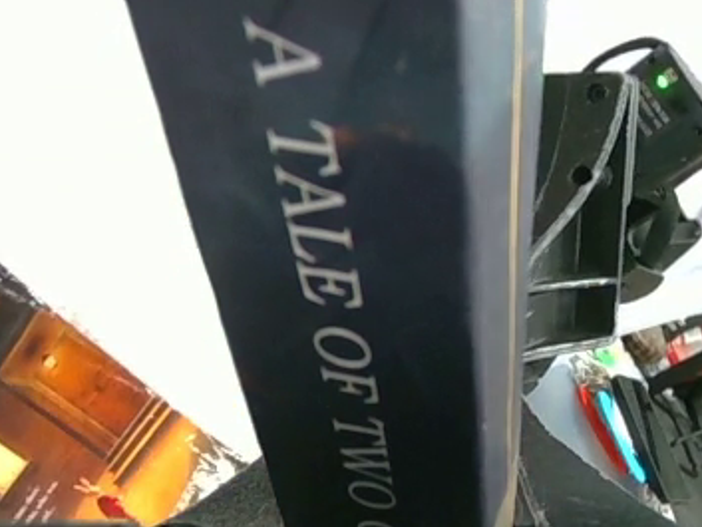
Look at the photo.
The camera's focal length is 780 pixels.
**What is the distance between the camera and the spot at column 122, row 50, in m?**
0.612

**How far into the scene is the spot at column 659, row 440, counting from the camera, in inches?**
37.6

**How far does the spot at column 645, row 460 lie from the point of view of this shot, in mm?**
889

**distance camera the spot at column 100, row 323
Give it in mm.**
449

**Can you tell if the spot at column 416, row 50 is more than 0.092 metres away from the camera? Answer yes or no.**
No

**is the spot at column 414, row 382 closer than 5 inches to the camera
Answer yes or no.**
Yes

